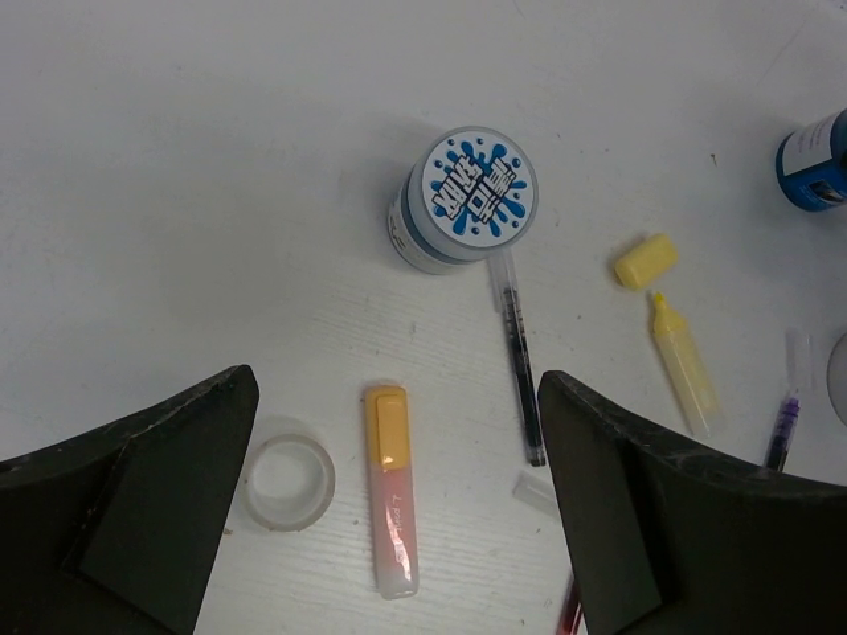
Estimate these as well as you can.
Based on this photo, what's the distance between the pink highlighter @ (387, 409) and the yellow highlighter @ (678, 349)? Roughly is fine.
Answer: 0.20 m
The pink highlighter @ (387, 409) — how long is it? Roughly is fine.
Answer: 0.12 m
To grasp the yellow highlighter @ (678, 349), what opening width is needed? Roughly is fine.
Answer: 0.02 m
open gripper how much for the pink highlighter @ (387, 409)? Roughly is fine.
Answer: 0.02 m
